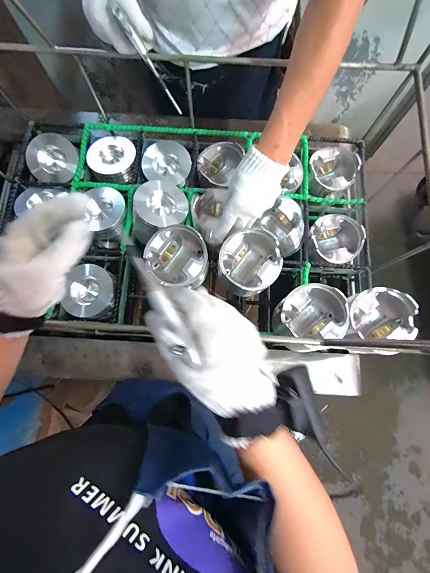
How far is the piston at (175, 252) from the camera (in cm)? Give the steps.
Edges: (143, 256), (208, 256)
True span ≈ 12.3 cm
Span in the image = 208 - 143 = 65 px
Focal length ≈ 270 px
Depth = focal length · true span / span in the image = 270 · 12.3 / 65 = 51.1 cm
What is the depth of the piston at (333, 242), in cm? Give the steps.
Edges: (308, 238), (365, 238)
True span ≈ 12.9 cm
Span in the image = 365 - 308 = 57 px
Depth = focal length · true span / span in the image = 270 · 12.9 / 57 = 61.1 cm
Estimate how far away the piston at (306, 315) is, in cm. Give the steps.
Edges: (272, 316), (349, 315)
True span ≈ 14.1 cm
Span in the image = √((349 - 272)² + (316 - 315)²) = 77 px
Depth = focal length · true span / span in the image = 270 · 14.1 / 77 = 49.4 cm
